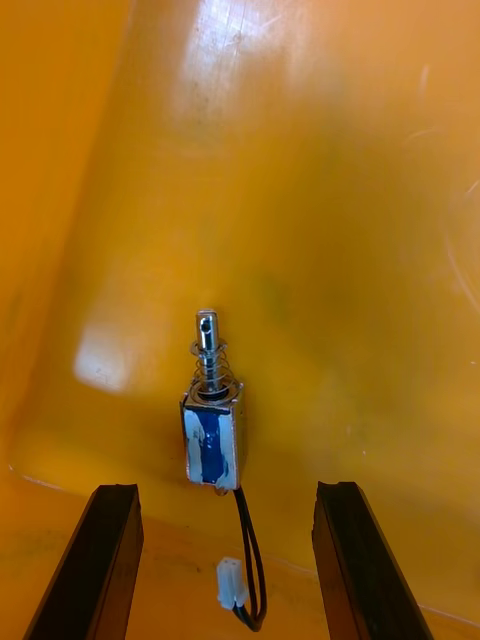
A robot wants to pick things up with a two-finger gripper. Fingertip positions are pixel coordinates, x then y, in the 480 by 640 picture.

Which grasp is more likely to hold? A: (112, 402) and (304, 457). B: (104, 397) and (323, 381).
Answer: B

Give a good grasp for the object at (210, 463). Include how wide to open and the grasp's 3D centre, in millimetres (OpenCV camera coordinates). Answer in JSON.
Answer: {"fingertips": [[135, 414], [292, 391]], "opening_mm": 47, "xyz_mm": [-5, 27, 114]}

